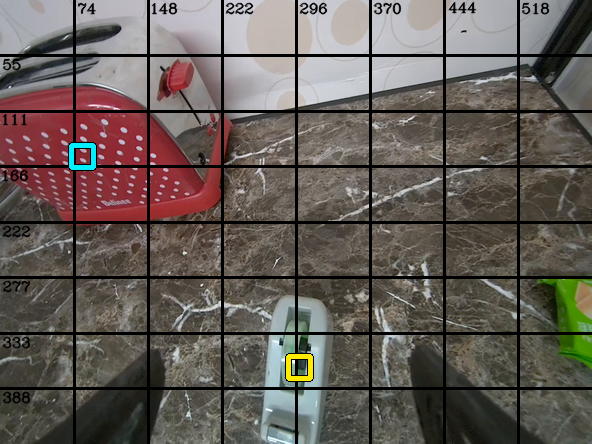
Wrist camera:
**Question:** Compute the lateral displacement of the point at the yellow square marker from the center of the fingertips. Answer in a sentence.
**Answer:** Centering the tool tip on the point at the yellow square marker calls for a sideways translation of 1.0 cm right.

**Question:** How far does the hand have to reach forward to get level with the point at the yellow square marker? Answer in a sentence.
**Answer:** To be level with the point at the yellow square marker, the gripper must still advance 8.0 cm.

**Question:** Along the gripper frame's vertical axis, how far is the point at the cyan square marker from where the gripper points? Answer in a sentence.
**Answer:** Aligning the fingers with the point at the cyan square marker, as seen in the wrist camera, takes a vertical move of 1.7 cm up.

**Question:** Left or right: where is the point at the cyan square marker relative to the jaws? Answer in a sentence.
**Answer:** The point at the cyan square marker lies to the gripper's left.

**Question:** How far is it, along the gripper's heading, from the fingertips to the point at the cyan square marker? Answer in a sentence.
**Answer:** In the pointing direction, the distance still to close between the jaws and the point at the cyan square marker is 22.1 cm.

